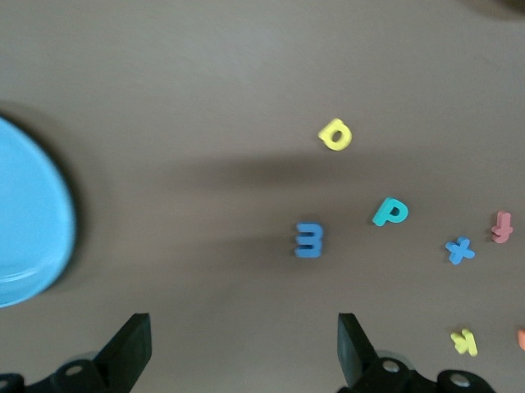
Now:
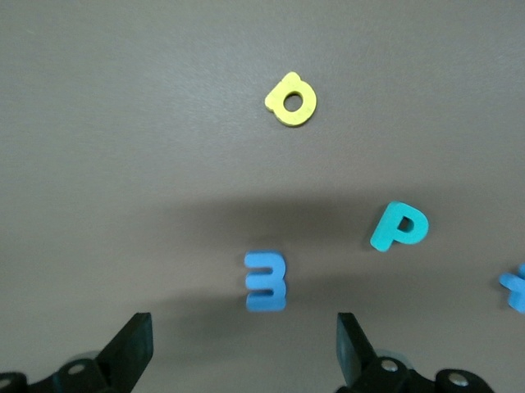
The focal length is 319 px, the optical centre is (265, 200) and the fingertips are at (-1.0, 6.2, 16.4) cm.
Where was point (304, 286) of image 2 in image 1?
[332, 244]
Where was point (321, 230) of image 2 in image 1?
[345, 211]
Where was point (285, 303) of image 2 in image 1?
[320, 253]
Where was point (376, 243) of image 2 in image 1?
[376, 221]
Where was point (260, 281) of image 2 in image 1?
[305, 240]
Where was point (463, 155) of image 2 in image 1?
[433, 173]
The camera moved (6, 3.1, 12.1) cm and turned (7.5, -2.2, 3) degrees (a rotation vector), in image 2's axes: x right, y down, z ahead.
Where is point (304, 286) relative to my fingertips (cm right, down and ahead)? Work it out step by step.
In image 1: (332, 244)
Lens distortion: small
Without the rotation = (332, 244) rotated by (-7.5, 2.2, -3) degrees = (350, 284)
Shift in x = 350 - 304 = 46 px
Pixels from centre = 350 - 265 = 85 px
Depth = (focal length · move right - pixels from centre · move ahead) / shift = (319 · 6 - 85 · 12.1) / 46 = (1914 - 1028.5) / 46 = 885.5 / 46 = 19.2 cm
Right of the camera = (x - centre x) · depth / focal length = (304 - 265) · 19.2 / 319 = 2.3 cm
Down from the camera = (y - centre y) · depth / focal length = (286 - 200) · 19.2 / 319 = 5.2 cm
From the fingertips = (right, down, depth) - fingertips = (2.3, 5.2, 19.2) - (-1.0, 6.2, 16.4) = (3.3, -1.0, 2.8) cm
Between the fingers? no
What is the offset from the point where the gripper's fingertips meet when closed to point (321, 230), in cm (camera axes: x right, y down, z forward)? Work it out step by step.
In image 1: (345, 211)
Lens distortion: small
Without the rotation = (345, 211) rotated by (-7.5, 2.2, -3) degrees = (361, 249)
Shift in x = 361 - 321 = 40 px
Pixels from centre = 361 - 265 = 96 px
Depth = (focal length · move right - pixels from centre · move ahead) / shift = (319 · 6 - 96 · 12.1) / 40 = (1914 - 1161.6) / 40 = 752.4 / 40 = 18.8 cm
Right of the camera = (x - centre x) · depth / focal length = (321 - 265) · 18.8 / 319 = 3.3 cm
Down from the camera = (y - centre y) · depth / focal length = (230 - 200) · 18.8 / 319 = 1.8 cm
From the fingertips = (right, down, depth) - fingertips = (3.3, 1.8, 18.8) - (-1.0, 6.2, 16.4) = (4.3, -4.4, 2.4) cm
Between the fingers? no
